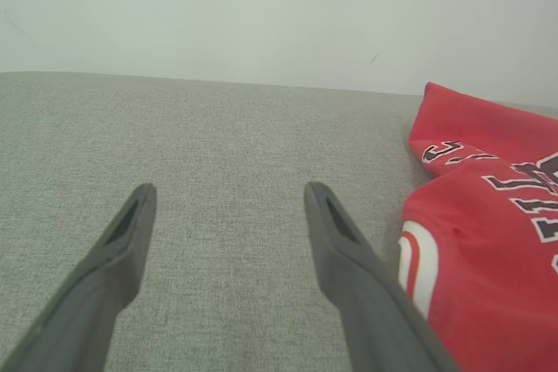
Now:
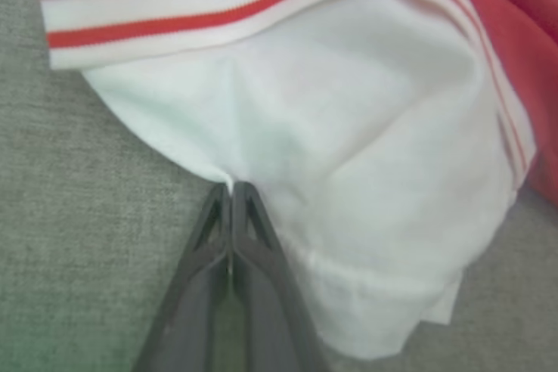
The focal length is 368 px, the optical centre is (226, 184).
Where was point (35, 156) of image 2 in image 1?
[200, 363]
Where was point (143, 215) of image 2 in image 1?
out of view
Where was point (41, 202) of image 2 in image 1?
out of view
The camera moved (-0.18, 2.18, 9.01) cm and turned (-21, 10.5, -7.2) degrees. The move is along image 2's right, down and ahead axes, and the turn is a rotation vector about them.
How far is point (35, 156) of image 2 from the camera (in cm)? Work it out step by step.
In image 1: (200, 363)
Lens distortion: small
Corrected for the turn = (200, 363) rotated by (21, -10.5, 7.2) degrees = (123, 211)
Disparity in x = 123 − 35 = 88 px
Pixels from centre = 123 − 226 = -103 px
Depth = (focal length × move right − pixels from centre × move ahead) / disparity = (368 × (-0.18) − (-103) × 9.01) / 88 = (-66.24 − (-928.03)) / 88 = 861.79 / 88 = 9.8 cm
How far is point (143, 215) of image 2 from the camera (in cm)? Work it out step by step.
In image 1: out of view, so can't triangulate
Estimated depth ≈ 9.8 cm
